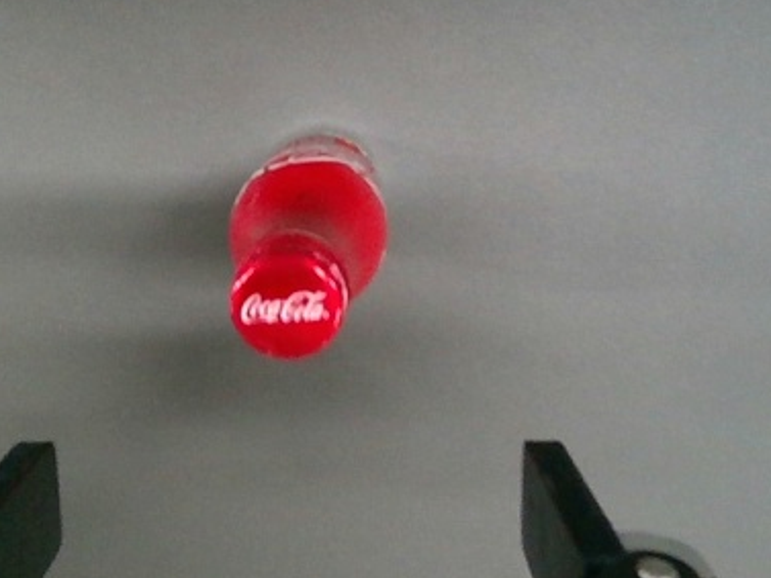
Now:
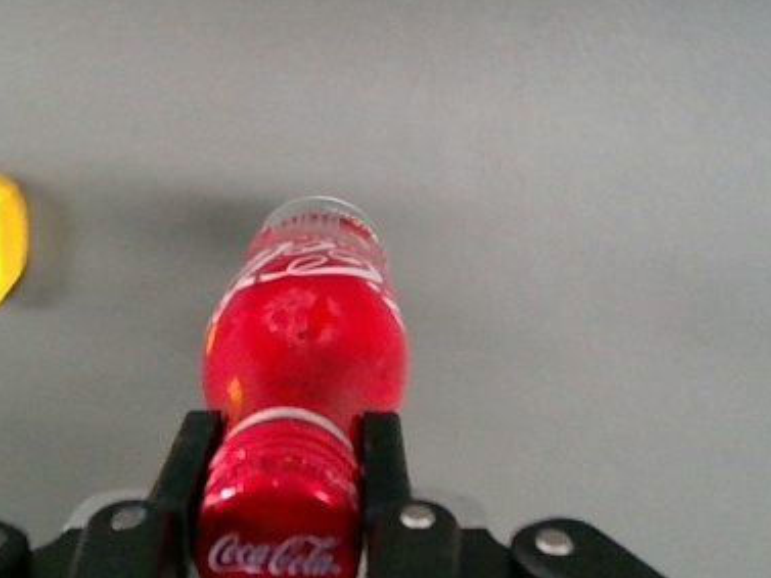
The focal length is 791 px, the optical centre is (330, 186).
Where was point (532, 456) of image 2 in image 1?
out of view
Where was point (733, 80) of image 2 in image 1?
[744, 89]
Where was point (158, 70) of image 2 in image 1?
[17, 149]
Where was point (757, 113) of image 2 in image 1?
out of view
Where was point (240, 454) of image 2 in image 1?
moved
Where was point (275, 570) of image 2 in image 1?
moved
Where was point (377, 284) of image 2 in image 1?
moved
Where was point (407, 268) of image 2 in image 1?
[360, 365]
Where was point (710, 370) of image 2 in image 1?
[753, 453]
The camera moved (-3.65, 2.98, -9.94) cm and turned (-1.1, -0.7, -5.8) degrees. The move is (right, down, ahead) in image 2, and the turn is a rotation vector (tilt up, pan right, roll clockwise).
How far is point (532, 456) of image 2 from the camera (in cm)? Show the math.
Match in image 1: out of view, so can't triangulate
Depth ≈ 49.2 cm
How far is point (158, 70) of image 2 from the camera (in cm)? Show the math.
Match in image 1: (17, 149)
Lens distortion: small
Corrected for the turn = (17, 149) rotated by (1.1, 0.7, 5.8) degrees = (34, 103)
Disparity in x = 34 − 158 = -124 px
Pixels from centre = 34 − 330 = -296 px
Depth = (focal length × move right − pixels from centre × move ahead) ÷ disparity = (791 × (-3.65) − (-296) × (-9.94)) ÷ (-124) = (-2887.15 − 2942.24) ÷ (-124) = -5829.39 ÷ (-124) = 47.0 cm
